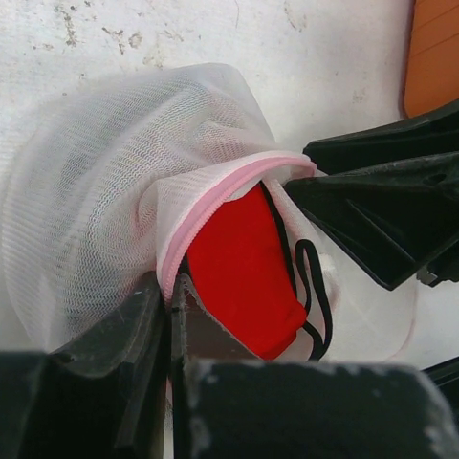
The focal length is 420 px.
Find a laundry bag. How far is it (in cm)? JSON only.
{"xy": [156, 148], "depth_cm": 16.8}
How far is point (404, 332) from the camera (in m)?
0.386
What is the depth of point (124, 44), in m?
0.239
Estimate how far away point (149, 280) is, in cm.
13.1
